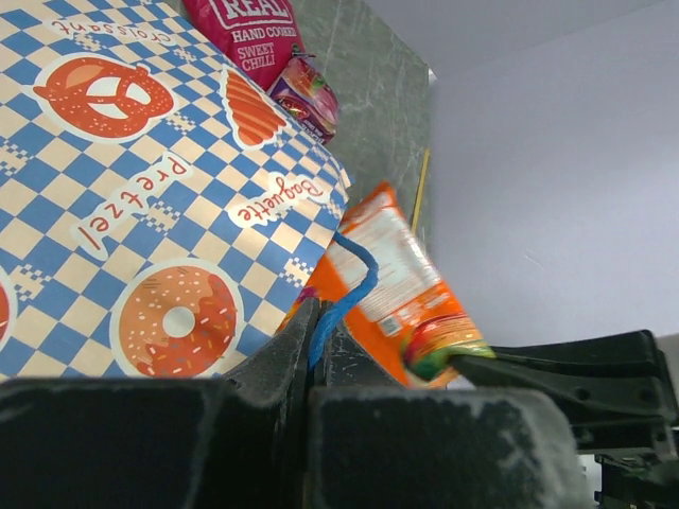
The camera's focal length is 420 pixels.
> Quick one: depth of the spot at (527, 376) (mm)? Number only.
266
> Could you work out the distance between the spot at (303, 327) and the spot at (488, 92) (mm)? Number only.
977
> Work out how far the spot at (488, 92) is from the camera's viewpoint. Report lengths in mm. Number only.
939
> Work out which of the spot at (303, 327) and the spot at (651, 224) is closer to the camera.
spot at (303, 327)
> whether the spot at (345, 16) is farther from the viewer than the spot at (410, 325)
Write 1 for yes and 0 for no.
1
> Give me the direct distance from the spot at (527, 376) to the spot at (651, 224). Report lengths in mm. Number only.
636
